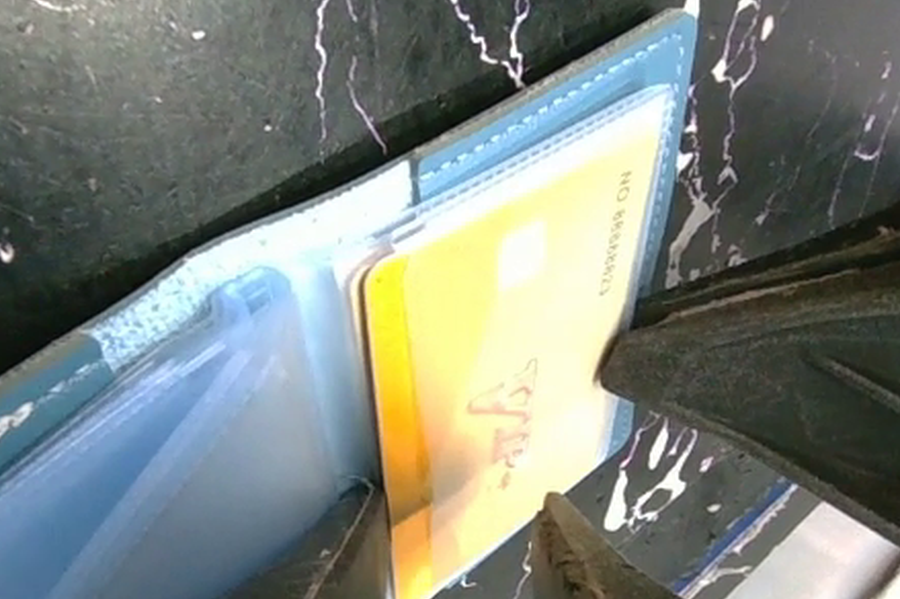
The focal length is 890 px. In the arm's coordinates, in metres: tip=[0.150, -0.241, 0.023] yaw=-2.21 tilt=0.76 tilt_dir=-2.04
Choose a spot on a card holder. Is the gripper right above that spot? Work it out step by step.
Card holder: pixel (536, 109)
Spot straight below the gripper: (434, 485)
Offset right in the image ≈ 0.022 m
Offset up in the image ≈ 0.060 m
Image right, in the arm's axes = (cos(yaw), sin(yaw)) = (cos(-2.21), sin(-2.21)) = (-0.597, -0.803)
Image up, in the arm's axes = (-sin(yaw), cos(yaw)) = (0.803, -0.597)
Move = offset right × image right + offset up × image up = 0.022 × (-0.597, -0.803) + 0.060 × (0.803, -0.597) = (0.035, -0.053) m
Goal = tip + move = (0.150, -0.241) + (0.035, -0.053) = (0.185, -0.294) m
Length of the move = √(0.035² + (-0.053)²) = 0.064 m
Lined up (within 0.02 m)? 0.064 ≥ 0.02, so no
